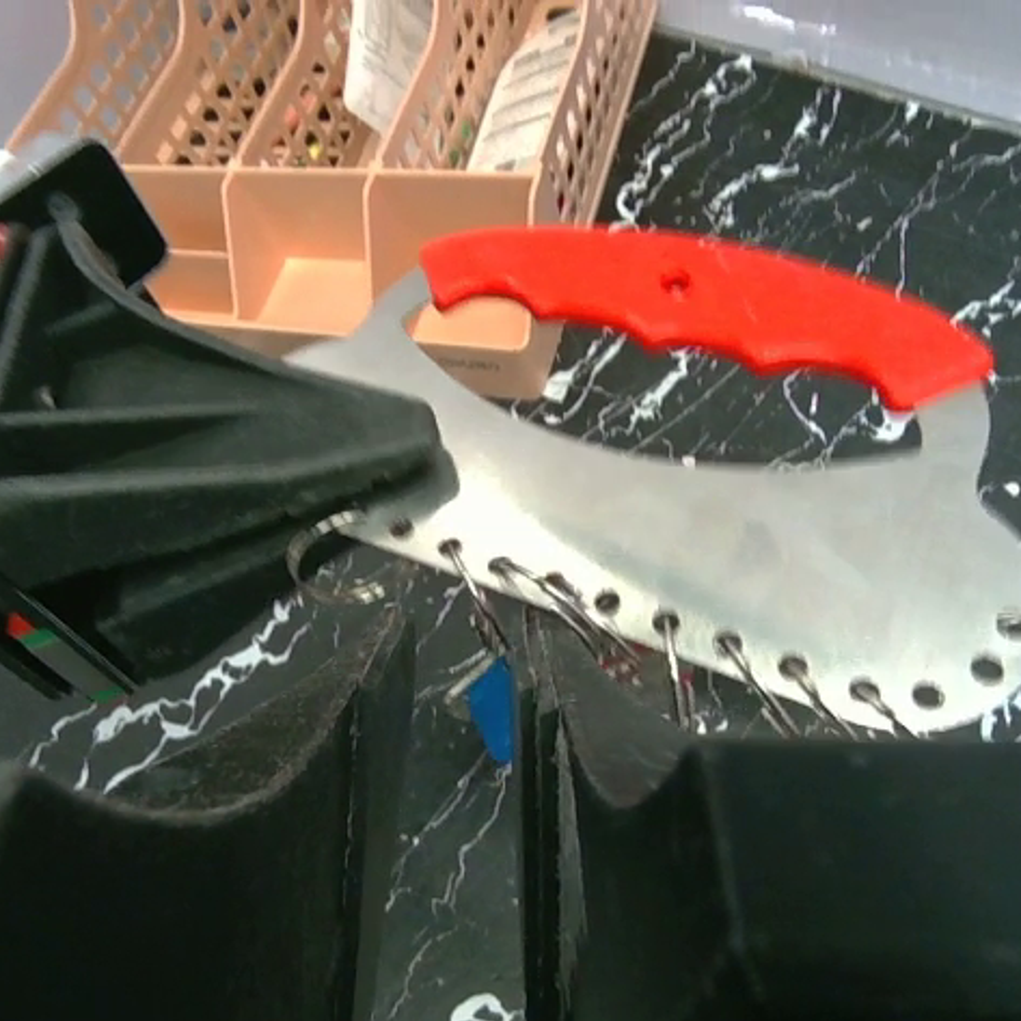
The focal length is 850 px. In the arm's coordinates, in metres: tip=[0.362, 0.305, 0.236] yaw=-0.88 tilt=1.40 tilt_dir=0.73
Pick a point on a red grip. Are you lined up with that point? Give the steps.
Red grip: pixel (756, 307)
Where the gripper would land if it went straight down: (609, 832)
Gap right in the picture ≈ 0.059 m
Gap up in the picture ≈ 0.055 m
Picture right, in the arm's axes = (cos(yaw), sin(yaw)) = (cos(-0.88), sin(-0.88)) = (0.637, -0.771)
Picture up, in the arm's axes = (-sin(yaw), cos(yaw)) = (0.771, 0.637)
Move = gap right × picture right + gap up × picture up = 0.059 × (0.637, -0.771) + 0.055 × (0.771, 0.637) = (0.080, -0.010) m
New position = tip + move = (0.362, 0.305) + (0.080, -0.010) = (0.442, 0.295) m
Length of the move = √(0.080² + (-0.010)²) = 0.081 m
Lined up (within 0.02 m)? 0.081 ≥ 0.02, so no
